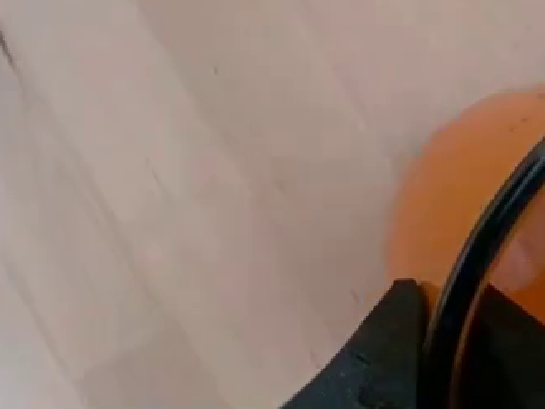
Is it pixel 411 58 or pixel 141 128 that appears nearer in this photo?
pixel 411 58

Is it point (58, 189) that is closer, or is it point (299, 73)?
point (299, 73)

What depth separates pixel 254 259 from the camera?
191mm

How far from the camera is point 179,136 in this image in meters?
0.198

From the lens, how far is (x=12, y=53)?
0.703ft

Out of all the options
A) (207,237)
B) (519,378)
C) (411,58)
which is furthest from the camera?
(207,237)

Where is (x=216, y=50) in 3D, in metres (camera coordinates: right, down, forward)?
(-0.018, -0.053, 0.194)

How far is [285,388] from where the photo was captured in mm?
189

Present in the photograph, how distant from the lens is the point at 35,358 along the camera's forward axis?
0.706ft

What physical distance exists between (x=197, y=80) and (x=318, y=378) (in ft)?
0.490

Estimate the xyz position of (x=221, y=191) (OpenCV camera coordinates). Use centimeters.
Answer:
(-1.7, -0.5, 19.4)

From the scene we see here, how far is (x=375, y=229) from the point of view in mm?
179

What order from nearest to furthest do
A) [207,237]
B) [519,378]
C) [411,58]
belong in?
[519,378], [411,58], [207,237]

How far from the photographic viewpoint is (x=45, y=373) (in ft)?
0.703

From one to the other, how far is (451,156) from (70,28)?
0.143 m

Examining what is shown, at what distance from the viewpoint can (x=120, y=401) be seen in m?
0.206

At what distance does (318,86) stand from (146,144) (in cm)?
6.5

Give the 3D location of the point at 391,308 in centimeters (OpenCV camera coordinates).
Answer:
(2.0, 1.7, 8.5)

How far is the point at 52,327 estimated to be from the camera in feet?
0.699

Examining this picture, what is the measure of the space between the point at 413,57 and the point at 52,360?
17.0 centimetres

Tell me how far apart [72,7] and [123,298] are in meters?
0.106

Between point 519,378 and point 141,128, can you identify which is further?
point 141,128

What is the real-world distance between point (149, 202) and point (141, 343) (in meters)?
0.051
